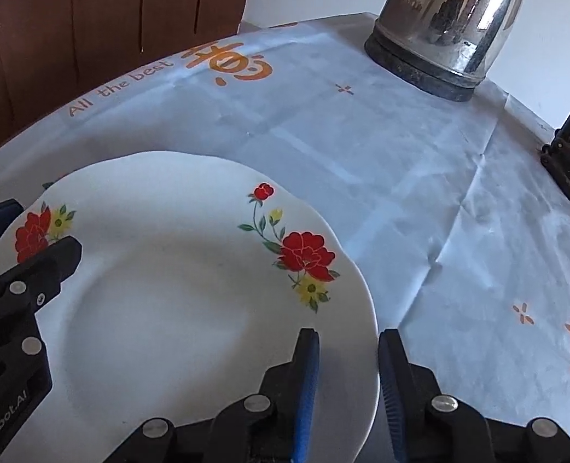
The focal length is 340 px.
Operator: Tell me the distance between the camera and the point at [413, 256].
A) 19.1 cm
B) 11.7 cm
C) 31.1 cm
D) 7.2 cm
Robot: A) 19.1 cm
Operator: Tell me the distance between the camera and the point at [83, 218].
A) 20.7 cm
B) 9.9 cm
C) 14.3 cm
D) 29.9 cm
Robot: C) 14.3 cm
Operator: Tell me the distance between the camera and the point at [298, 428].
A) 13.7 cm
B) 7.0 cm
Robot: B) 7.0 cm
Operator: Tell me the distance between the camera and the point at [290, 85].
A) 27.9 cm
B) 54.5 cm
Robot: A) 27.9 cm
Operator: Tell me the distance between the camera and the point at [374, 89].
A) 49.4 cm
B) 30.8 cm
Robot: B) 30.8 cm
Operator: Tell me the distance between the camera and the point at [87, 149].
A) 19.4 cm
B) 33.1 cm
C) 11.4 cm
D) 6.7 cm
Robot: A) 19.4 cm
